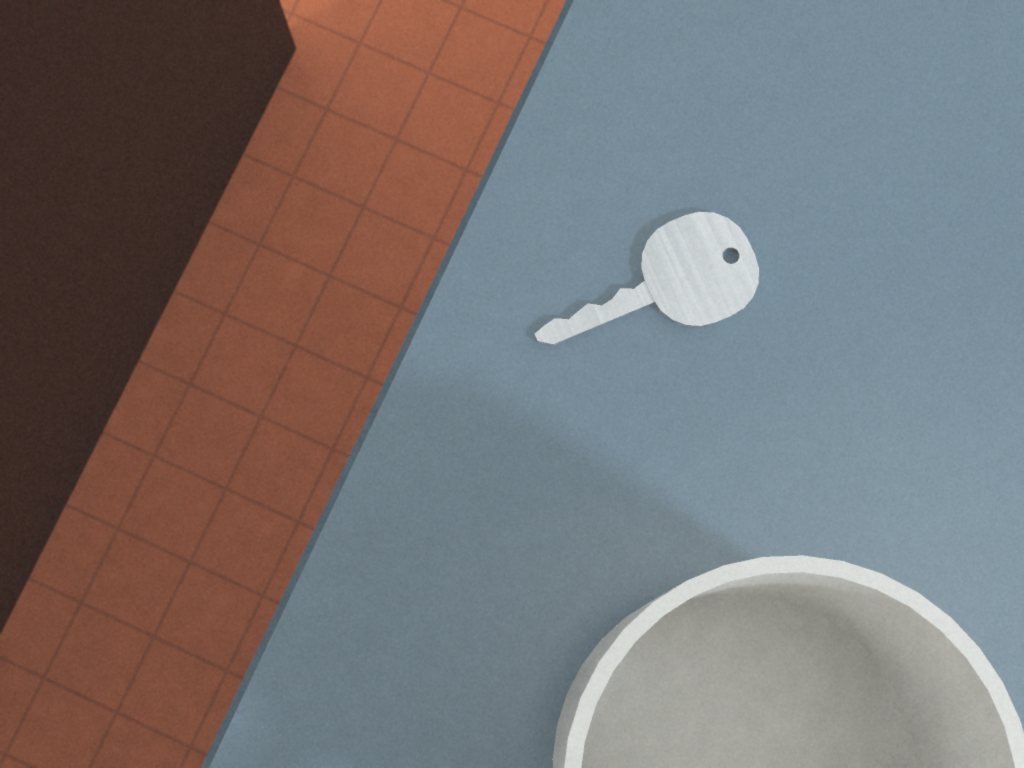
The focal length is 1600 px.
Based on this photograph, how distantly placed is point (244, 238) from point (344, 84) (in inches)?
5.22

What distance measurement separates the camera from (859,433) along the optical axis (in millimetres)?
371

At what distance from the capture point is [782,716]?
0.355m

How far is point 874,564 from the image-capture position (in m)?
0.365

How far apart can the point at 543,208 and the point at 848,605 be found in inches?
4.71

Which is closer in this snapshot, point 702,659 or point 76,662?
point 702,659

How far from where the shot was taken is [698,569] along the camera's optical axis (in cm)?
36.5

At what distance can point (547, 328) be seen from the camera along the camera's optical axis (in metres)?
0.373

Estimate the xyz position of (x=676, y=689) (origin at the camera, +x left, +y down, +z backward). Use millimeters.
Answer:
(-37, 68, -356)

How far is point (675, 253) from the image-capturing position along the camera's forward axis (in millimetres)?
376

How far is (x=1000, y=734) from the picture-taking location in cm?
28.8

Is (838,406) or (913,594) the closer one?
(913,594)

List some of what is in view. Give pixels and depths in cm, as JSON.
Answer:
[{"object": "key", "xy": [678, 279], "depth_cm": 37.4}]

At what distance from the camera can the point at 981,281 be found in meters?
0.377

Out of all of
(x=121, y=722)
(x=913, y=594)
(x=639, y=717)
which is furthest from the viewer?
(x=121, y=722)

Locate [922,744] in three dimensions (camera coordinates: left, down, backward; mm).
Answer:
(-89, 78, -346)

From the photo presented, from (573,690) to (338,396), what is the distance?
2.577 feet

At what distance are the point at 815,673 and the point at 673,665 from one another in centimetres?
3.2
